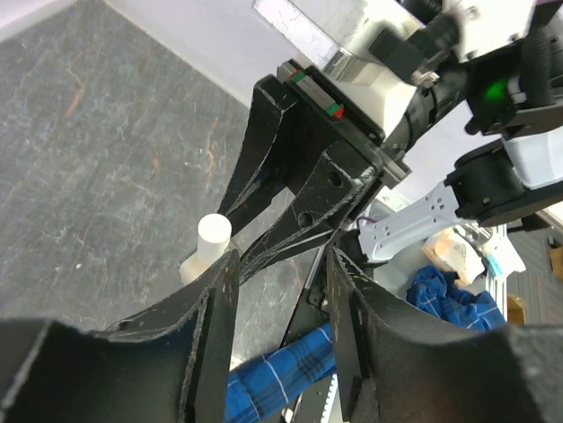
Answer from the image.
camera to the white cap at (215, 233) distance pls About 17cm
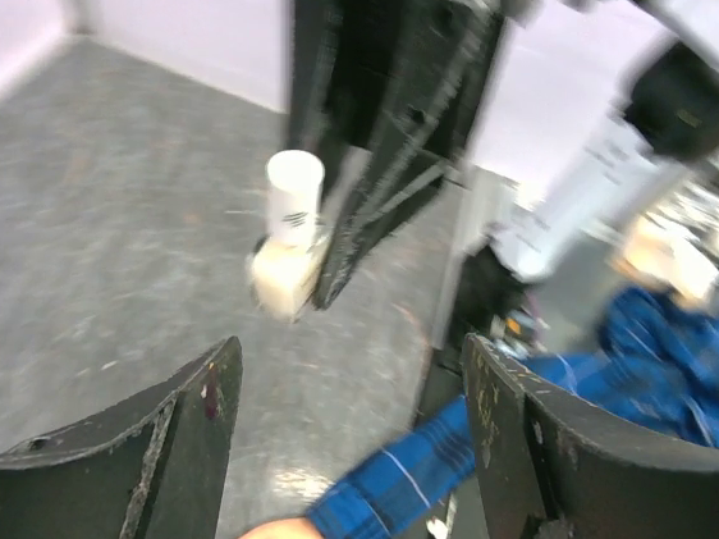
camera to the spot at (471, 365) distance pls About 14cm
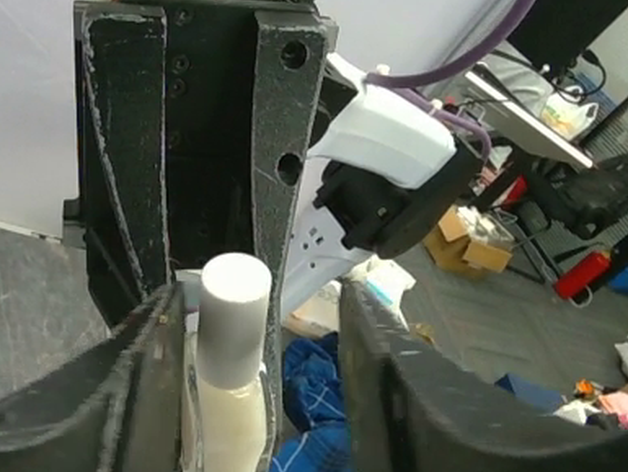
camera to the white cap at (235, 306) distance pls About 14cm
